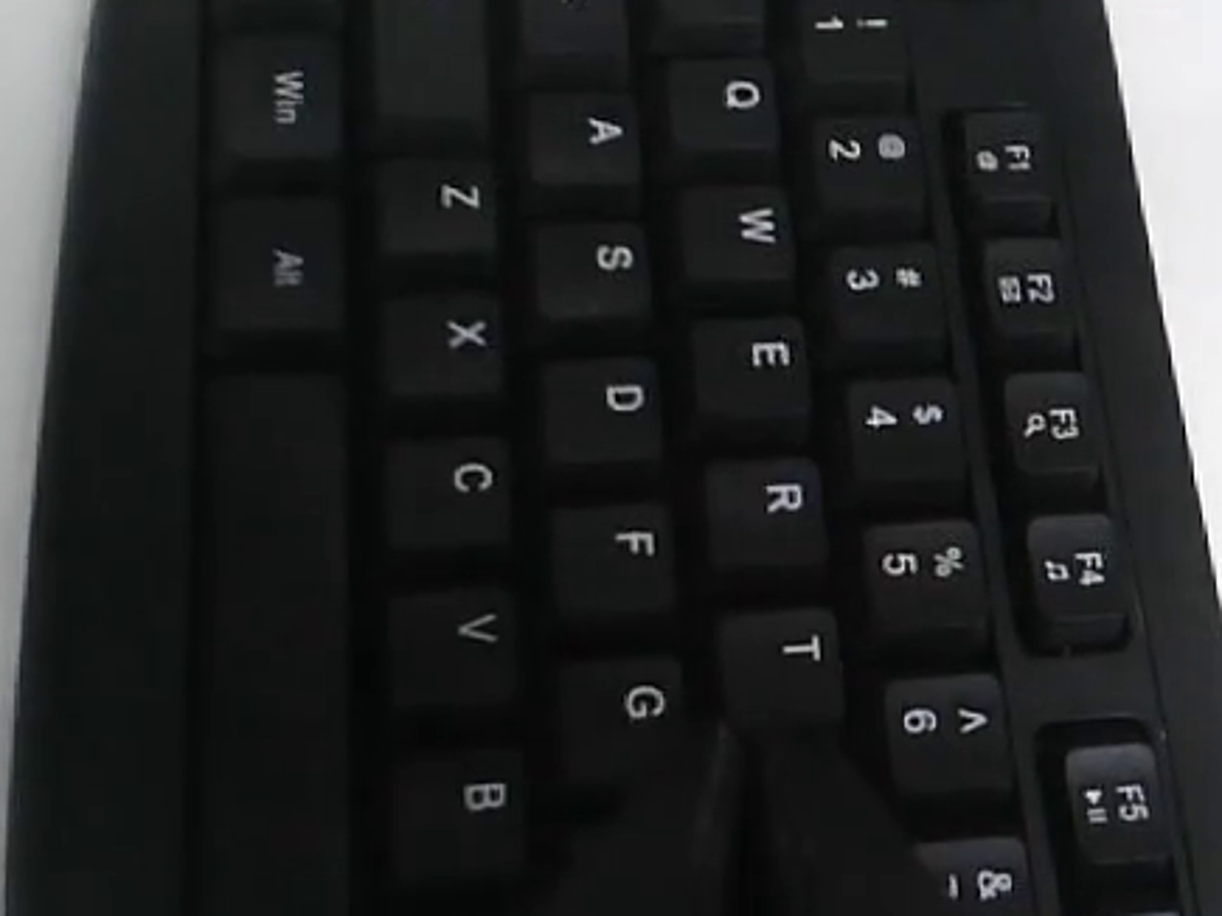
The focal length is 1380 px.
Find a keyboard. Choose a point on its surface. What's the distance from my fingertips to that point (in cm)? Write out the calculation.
Where the fingertips would meet: at (746, 891), depth ≈ 12.0 cm
Keyboard: at (608, 318), depth ≈ 17.4 cm
Ahead = object depth - fingertip depth = 17.4 - 12.0 = 5.4 cm
Right of the fingertips ≈ -1.7 cm
Down from the fingertips ≈ -5.7 cm
Distance = √(ahead² + right² + down²) = √(5.4² + (-1.7)² + (-5.7)²) = 8.0 cm
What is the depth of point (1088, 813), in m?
0.160
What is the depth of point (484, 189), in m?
0.177
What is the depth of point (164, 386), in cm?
16.9
